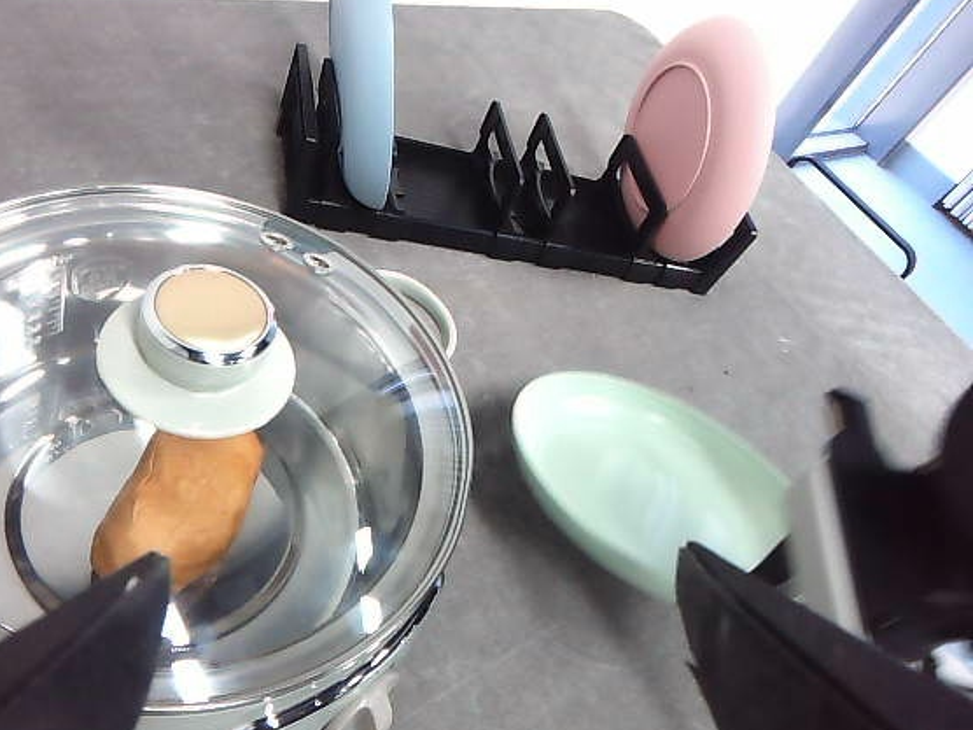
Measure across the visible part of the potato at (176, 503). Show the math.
Real size ≈ 5.0 cm
Edge pixels: (132, 477), (234, 538)
Size in the image = √((234 − 132)² + (538 − 477)²) = 119 px
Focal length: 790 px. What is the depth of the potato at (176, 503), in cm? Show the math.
Depth = focal length × real size ÷ size in the image = 790 × 5.0 ÷ 119 = 33.2 cm
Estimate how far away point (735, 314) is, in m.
0.762
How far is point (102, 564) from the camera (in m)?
0.331
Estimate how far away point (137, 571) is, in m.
0.116
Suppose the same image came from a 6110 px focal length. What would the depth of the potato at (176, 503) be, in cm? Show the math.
Depth = focal length × real size ÷ size in the image = 6110 × 5.0 ÷ 119 = 256.7 cm
